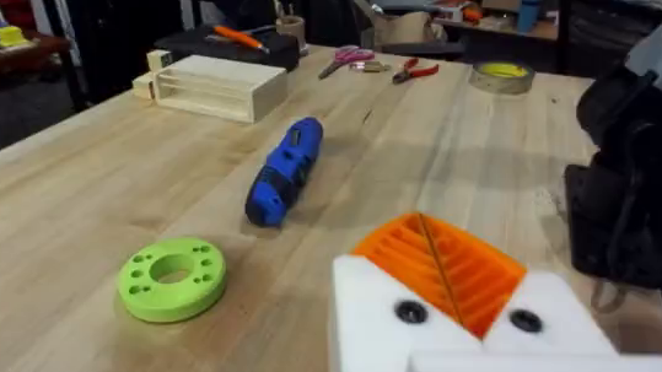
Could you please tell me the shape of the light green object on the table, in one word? Round
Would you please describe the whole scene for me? A wooden worktable holds a blue handheld tool, a light green disc with holes and a pale wooden box. Scissors, a red-handled tool and a roll of tape lie farther back, with a cluttered room behind. Part of a white and orange gripper is visible at the bottom of the view.
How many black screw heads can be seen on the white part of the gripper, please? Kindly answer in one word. Two
Quick check: how far is point column 32, row 20 from point column 429, row 262 (centimeters)? A rough figure will do. 381 centimetres
Check which of point column 15, row 327 and the screwdriver near column 285, row 170 is farther from the camera. The screwdriver near column 285, row 170 is more distant.
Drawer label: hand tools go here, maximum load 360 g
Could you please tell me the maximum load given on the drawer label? The maximum load on the drawer label is 360 g.
Find the real distance, not the image one, between point column 122, row 282 and the screwdriver near column 285, row 170. (in centimeters) A rough figure will do. Around 20 centimetres.
